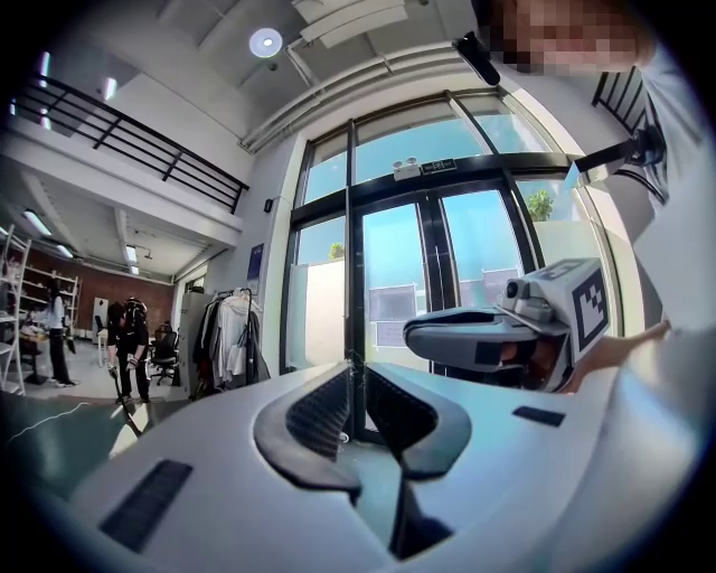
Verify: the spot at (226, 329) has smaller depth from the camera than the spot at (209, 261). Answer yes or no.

Yes.

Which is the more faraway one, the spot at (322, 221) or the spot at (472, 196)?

It's the spot at (322, 221).

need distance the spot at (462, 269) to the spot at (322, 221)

Roughly 1.75 meters.

